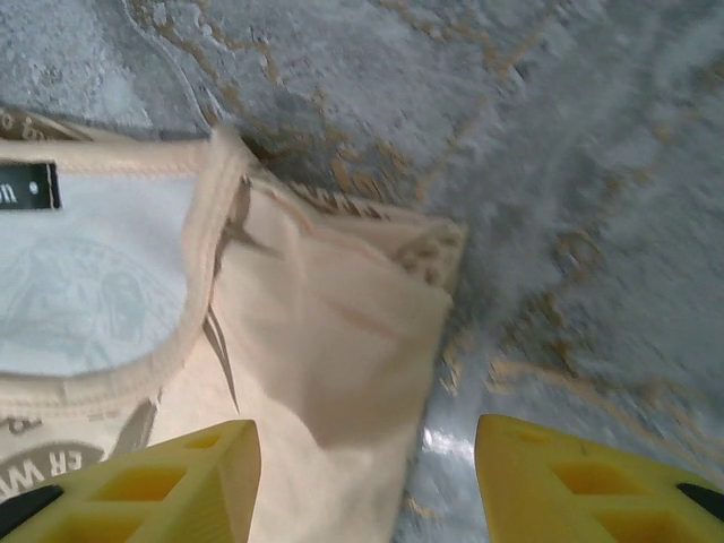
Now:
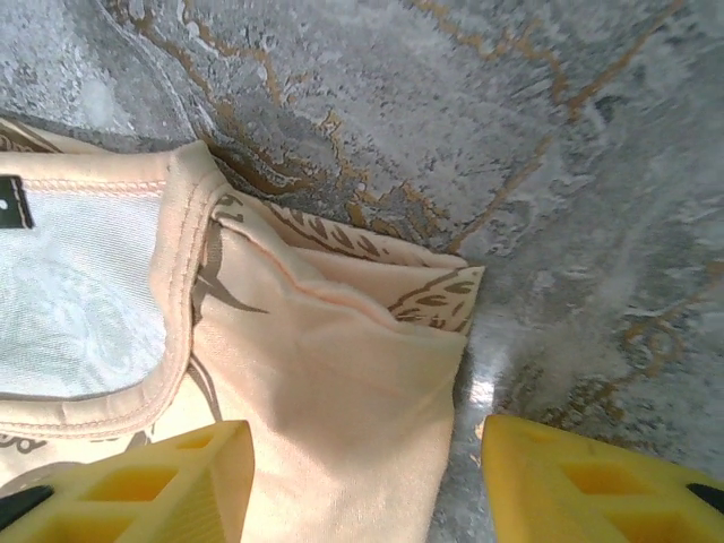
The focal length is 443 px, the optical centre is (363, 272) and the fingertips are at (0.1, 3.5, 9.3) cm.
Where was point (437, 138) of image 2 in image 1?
[401, 102]
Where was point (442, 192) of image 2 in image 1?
[407, 144]
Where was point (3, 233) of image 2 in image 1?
[28, 216]
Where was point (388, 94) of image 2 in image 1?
[363, 70]
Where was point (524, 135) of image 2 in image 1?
[467, 94]
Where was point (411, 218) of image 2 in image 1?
[382, 168]
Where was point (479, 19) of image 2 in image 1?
[429, 12]
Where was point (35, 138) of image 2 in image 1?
[70, 130]
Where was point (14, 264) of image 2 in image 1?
[33, 244]
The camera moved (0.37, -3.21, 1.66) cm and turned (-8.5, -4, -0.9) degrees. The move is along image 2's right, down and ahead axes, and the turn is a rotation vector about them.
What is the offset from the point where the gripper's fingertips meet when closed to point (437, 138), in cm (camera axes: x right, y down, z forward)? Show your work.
Match in image 1: (401, 102)
Lens distortion: small
With the camera's turn undone = (401, 102) rotated by (8.5, 4, 0.9) degrees = (440, 20)
Shift in y = 20 - 138 = -118 px
Pixels from centre = 20 - 272 = -252 px
Depth = (focal length × move down - pixels from centre × move ahead) / shift = (443 × (-3.21) - (-252) × 1.66) / (-118) = (-1422.03 - (-418.32)) / (-118) = -1003.71 / (-118) = 8.5 cm
Right of the camera = (x - centre x) × depth / focal length = (437 - 363) × 8.5 / 443 = 1.4 cm
Down from the camera = (y - centre y) × depth / focal length = (138 - 272) × 8.5 / 443 = -2.6 cm
From the fingertips = (right, down, depth) - fingertips = (1.4, -2.6, 8.5) - (0.1, 3.5, 9.3) = (1.3, -6.1, -0.8) cm
Between the fingers? no
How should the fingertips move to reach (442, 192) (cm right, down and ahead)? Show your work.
Match in image 1: (407, 144)
Lens distortion: small
With the camera's turn undone = (407, 144) rotated by (8.5, 4, 0.9) degrees = (445, 68)
Shift in y = 68 - 192 = -124 px
Pixels from centre = 68 - 272 = -204 px
Depth = (focal length × move down - pixels from centre × move ahead) / shift = (443 × (-3.21) - (-204) × 1.66) / (-124) = (-1422.03 - (-338.64)) / (-124) = -1083.39 / (-124) = 8.7 cm
Right of the camera = (x - centre x) × depth / focal length = (442 - 363) × 8.7 / 443 = 1.6 cm
Down from the camera = (y - centre y) × depth / focal length = (192 - 272) × 8.7 / 443 = -1.6 cm
From the fingertips = (right, down, depth) - fingertips = (1.6, -1.6, 8.7) - (0.1, 3.5, 9.3) = (1.5, -5.1, -0.6) cm
Between the fingers? no
